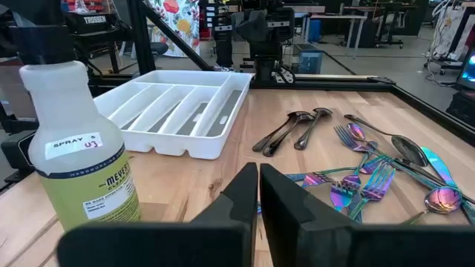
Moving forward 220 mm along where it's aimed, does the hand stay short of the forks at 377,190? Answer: no
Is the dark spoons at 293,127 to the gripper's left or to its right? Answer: right
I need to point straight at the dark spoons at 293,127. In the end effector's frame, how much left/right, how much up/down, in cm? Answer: right 10.3 cm / down 10.1 cm
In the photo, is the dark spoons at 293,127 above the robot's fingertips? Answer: yes
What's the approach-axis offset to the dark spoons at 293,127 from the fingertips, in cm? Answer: 35.6 cm
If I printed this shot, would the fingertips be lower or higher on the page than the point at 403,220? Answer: higher
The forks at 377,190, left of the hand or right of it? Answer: right
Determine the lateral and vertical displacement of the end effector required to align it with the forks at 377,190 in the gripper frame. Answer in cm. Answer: right 17.4 cm / down 12.5 cm
